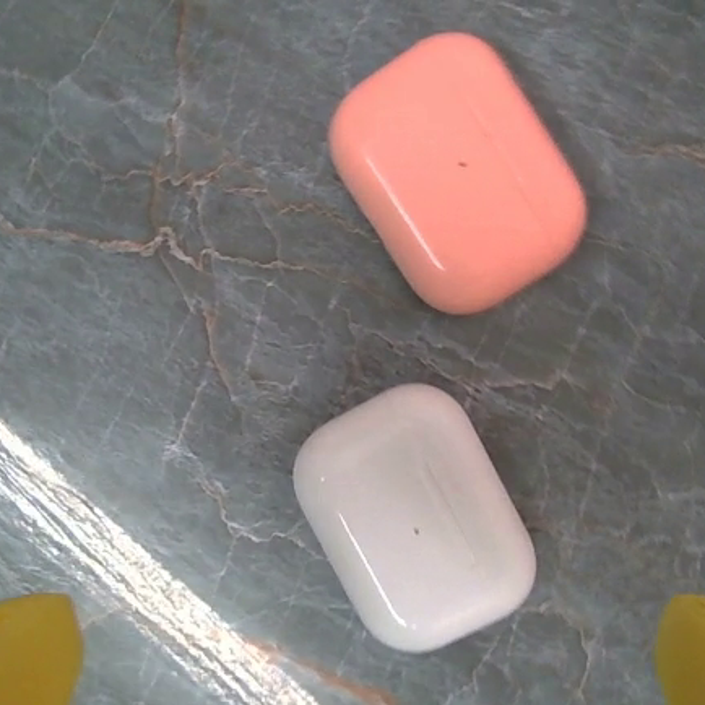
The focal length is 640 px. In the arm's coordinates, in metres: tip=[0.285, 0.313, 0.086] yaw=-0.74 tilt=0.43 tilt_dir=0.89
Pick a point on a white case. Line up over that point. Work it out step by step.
White case: pixel (415, 515)
Going straight down, the gripper lands at: (372, 539)
Gap right in the picture ≈ 0.009 m
Gap up in the picture ≈ 0.006 m
Picture right, in the arm's axes = (cos(yaw), sin(yaw)) = (cos(-0.74), sin(-0.74)) = (0.738, -0.674)
Picture up, in the arm's axes = (-sin(yaw), cos(yaw)) = (0.674, 0.738)
Move = gap right * picture right + gap up * picture up = 0.009 * (0.738, -0.674) + 0.006 * (0.674, 0.738) = (0.011, -0.002) m
Target = tip + move = (0.285, 0.313) + (0.011, -0.002) = (0.296, 0.311) m
Length of the move = sqrt(0.011^2 + (-0.002)^2) = 0.011 m
Already lined up (within 0.02 m)? 0.011 < 0.02, so yes
